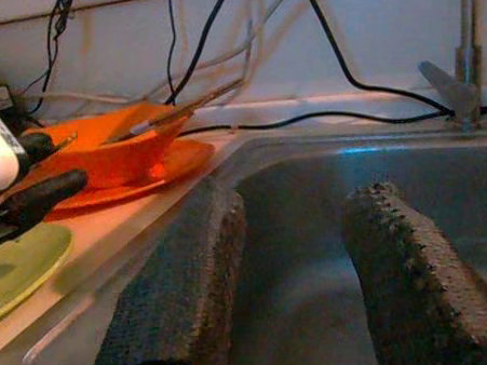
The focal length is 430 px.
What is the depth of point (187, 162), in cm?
48.3
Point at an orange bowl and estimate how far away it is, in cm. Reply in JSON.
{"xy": [112, 165], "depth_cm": 42.8}
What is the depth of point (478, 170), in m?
0.452
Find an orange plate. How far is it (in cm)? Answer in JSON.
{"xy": [187, 154], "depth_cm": 50.1}
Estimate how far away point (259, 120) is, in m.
0.608
